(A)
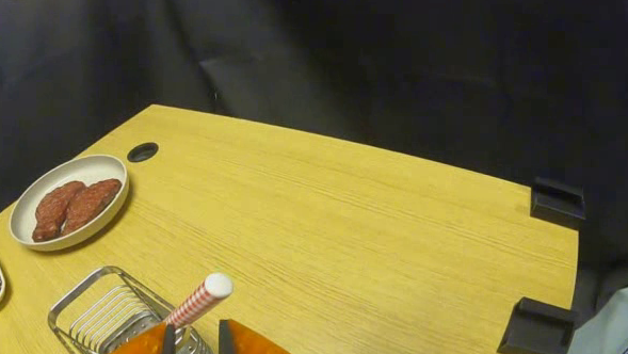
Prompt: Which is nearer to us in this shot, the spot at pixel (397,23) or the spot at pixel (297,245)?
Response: The spot at pixel (297,245).

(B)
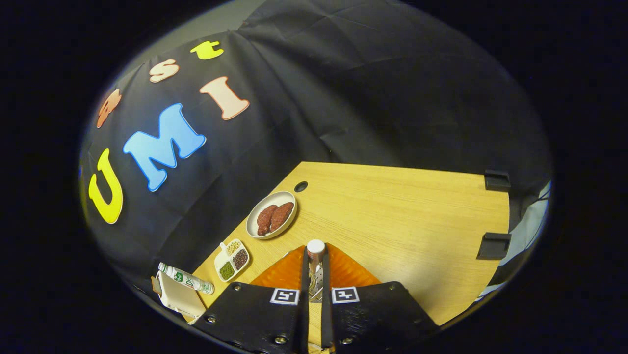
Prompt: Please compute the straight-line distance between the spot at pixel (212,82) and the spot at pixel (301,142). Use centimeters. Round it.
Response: Roughly 68 centimetres.

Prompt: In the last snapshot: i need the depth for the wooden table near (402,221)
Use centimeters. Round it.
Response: Roughly 27 centimetres.

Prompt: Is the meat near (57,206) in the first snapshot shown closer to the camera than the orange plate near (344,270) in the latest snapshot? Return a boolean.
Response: False

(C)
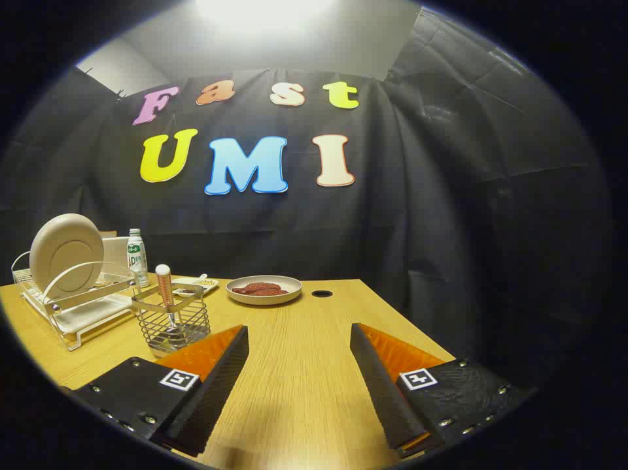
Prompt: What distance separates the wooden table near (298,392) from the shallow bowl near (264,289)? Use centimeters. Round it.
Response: Roughly 36 centimetres.

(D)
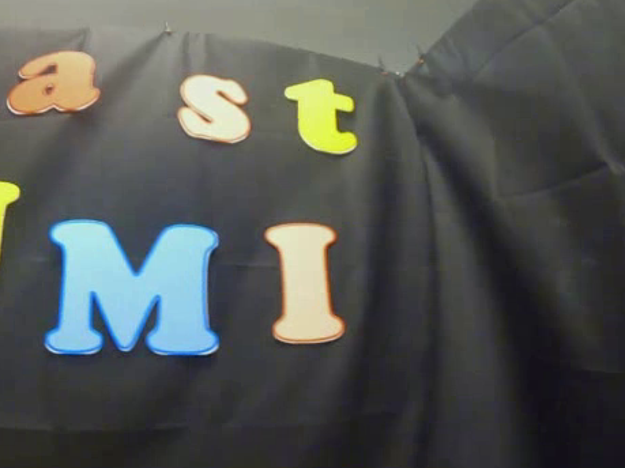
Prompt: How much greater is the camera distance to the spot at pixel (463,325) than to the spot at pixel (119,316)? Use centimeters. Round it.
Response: Roughly 20 centimetres.

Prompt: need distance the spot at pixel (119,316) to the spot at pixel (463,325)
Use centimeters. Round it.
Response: Roughly 77 centimetres.

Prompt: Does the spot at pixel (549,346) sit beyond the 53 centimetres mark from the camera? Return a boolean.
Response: True

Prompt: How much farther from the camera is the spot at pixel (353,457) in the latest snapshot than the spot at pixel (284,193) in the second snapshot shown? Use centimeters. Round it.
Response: 38 centimetres.

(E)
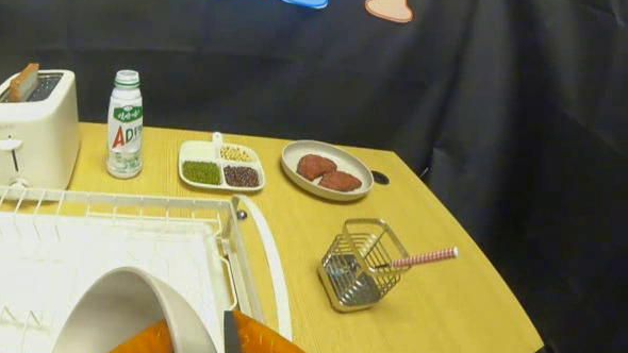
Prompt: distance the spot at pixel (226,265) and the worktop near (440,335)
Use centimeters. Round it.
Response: Roughly 31 centimetres.

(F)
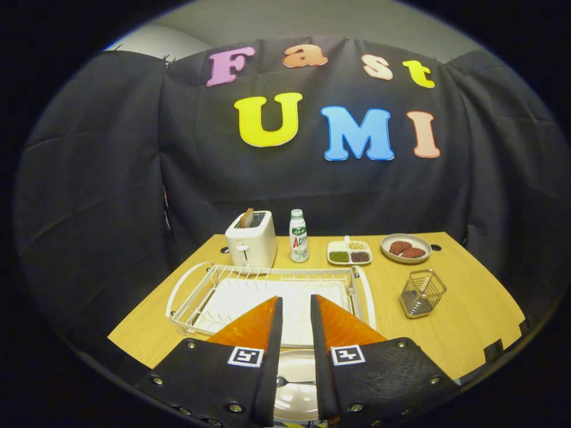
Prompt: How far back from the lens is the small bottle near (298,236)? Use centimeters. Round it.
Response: Roughly 59 centimetres.

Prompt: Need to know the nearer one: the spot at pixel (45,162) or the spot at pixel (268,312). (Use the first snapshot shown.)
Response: The spot at pixel (268,312).

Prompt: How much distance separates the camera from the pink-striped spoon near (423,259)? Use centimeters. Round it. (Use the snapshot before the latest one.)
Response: Roughly 36 centimetres.

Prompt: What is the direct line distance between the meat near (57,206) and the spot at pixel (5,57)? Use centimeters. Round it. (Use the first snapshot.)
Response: Roughly 44 centimetres.

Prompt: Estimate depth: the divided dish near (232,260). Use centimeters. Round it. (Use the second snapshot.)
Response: Roughly 38 centimetres.

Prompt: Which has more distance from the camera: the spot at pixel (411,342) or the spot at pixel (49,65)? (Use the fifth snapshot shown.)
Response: The spot at pixel (49,65).

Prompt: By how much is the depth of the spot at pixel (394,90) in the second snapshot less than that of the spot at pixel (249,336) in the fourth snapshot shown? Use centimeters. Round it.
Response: 44 centimetres.

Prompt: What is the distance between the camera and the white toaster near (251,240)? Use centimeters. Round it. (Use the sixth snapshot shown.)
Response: Roughly 52 centimetres.

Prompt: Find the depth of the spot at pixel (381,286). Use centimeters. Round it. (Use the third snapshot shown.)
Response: Roughly 85 centimetres.

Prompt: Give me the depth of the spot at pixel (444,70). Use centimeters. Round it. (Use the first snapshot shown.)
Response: Roughly 60 centimetres.

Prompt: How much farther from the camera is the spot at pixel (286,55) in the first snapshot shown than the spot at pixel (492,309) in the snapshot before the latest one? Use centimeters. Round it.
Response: 32 centimetres.

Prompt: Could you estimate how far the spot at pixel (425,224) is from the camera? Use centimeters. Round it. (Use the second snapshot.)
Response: Roughly 23 centimetres.

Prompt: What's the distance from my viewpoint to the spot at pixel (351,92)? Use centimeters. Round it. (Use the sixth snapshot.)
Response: Roughly 73 centimetres.

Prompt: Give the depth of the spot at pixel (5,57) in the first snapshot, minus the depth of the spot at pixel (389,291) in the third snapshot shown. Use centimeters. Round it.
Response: -37 centimetres.

